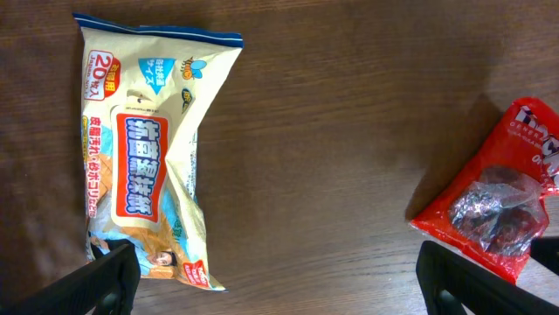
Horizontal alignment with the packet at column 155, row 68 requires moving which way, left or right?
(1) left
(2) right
1
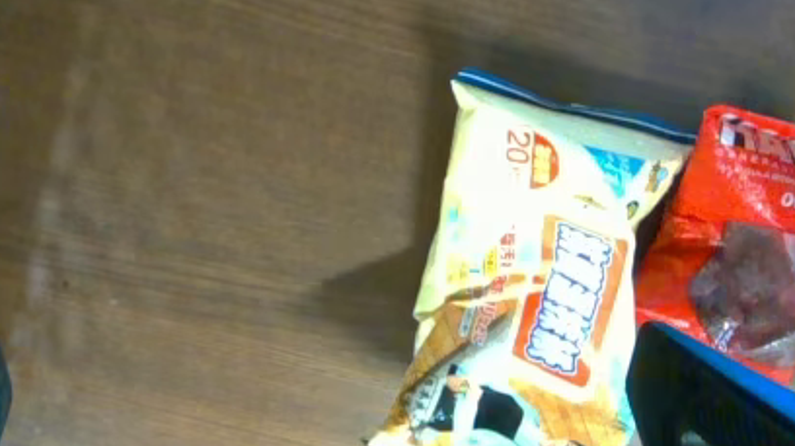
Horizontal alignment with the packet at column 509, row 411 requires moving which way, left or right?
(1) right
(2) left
1
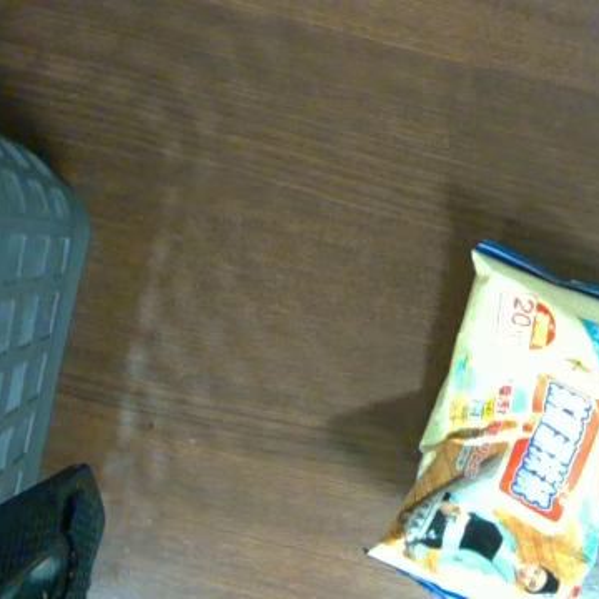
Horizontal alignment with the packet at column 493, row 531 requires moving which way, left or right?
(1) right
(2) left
1
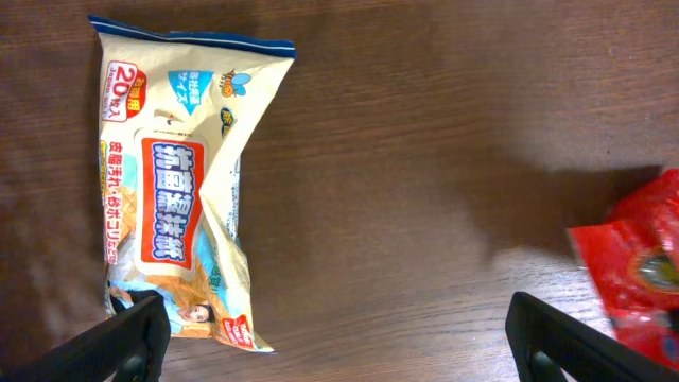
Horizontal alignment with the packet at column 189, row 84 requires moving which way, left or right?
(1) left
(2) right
1
